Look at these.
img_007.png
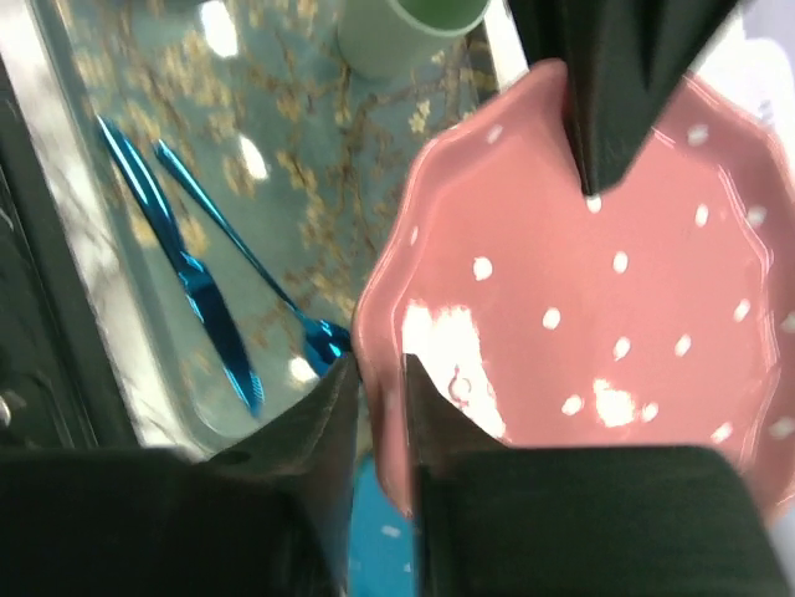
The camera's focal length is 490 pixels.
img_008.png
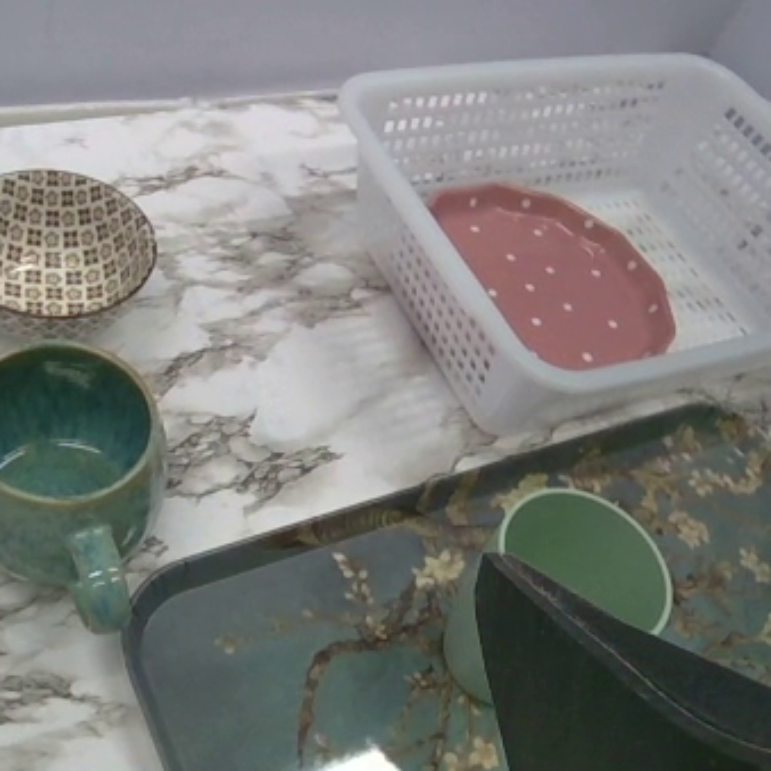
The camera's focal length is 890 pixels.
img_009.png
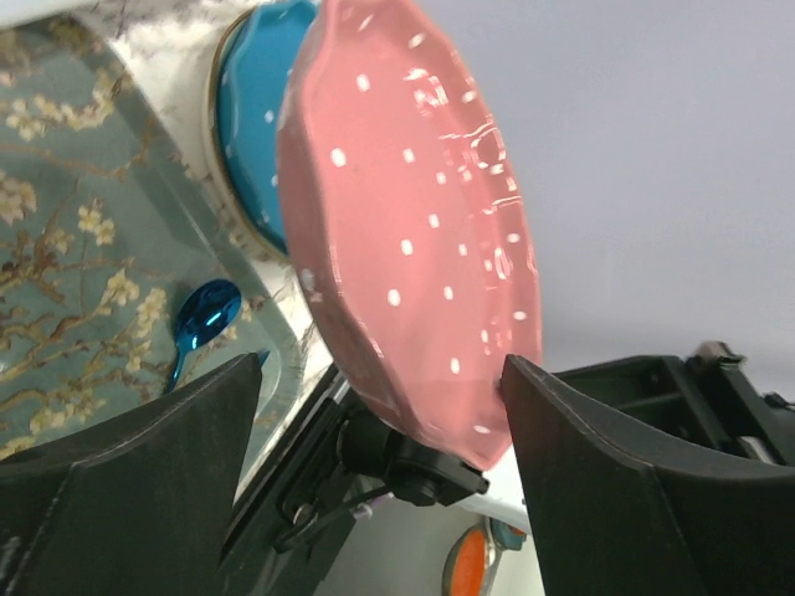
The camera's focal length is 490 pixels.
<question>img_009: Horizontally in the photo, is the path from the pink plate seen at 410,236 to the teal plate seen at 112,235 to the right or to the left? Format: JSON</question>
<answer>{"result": "left"}</answer>
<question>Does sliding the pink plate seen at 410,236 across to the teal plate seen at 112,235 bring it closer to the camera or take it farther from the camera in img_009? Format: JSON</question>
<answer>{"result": "farther"}</answer>
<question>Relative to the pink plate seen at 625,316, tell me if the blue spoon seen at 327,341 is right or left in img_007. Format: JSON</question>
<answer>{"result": "left"}</answer>
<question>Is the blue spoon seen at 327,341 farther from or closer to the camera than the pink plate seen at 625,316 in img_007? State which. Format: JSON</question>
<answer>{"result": "farther"}</answer>
